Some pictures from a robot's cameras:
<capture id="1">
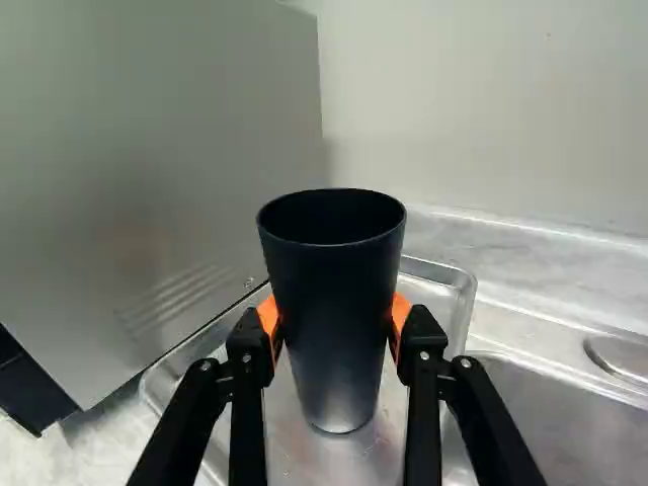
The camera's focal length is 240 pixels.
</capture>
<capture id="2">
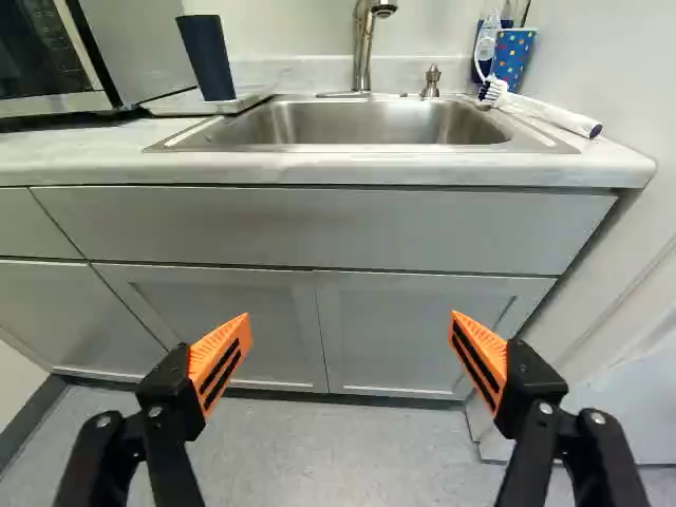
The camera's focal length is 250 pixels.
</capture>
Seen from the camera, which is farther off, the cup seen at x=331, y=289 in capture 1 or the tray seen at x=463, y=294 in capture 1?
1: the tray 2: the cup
1: the tray
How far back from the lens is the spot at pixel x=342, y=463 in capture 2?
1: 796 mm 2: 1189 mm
1: 796 mm
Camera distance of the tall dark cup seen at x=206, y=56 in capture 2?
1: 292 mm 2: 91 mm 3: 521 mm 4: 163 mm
3: 521 mm
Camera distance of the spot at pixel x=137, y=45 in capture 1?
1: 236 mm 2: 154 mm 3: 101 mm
2: 154 mm
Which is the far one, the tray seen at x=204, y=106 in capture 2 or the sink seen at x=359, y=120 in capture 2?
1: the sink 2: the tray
1: the sink
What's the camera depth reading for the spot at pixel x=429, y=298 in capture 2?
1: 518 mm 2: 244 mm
1: 518 mm
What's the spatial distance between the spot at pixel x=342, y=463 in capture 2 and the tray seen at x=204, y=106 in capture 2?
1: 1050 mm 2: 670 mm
1: 1050 mm
